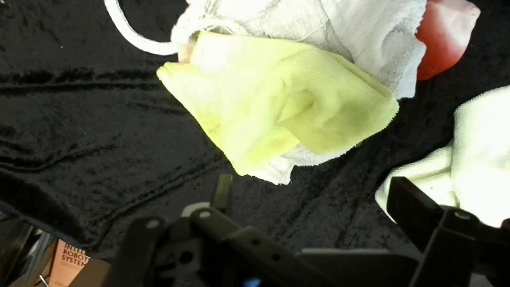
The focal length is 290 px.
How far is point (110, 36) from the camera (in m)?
0.337
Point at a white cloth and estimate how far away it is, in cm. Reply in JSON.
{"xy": [461, 175], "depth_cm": 30.9}
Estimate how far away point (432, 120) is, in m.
0.339
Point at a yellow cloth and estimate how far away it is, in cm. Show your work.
Pixel: (273, 94)
Endpoints: (232, 35), (330, 152)
Apparent span = sqrt((330 - 232)**2 + (152 - 35)**2) = 153 px
True span ~ 12.7 cm
Distance = focal length * true span / apparent span = 290 * 12.7 / 153 = 24.1 cm
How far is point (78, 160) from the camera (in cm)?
40.3
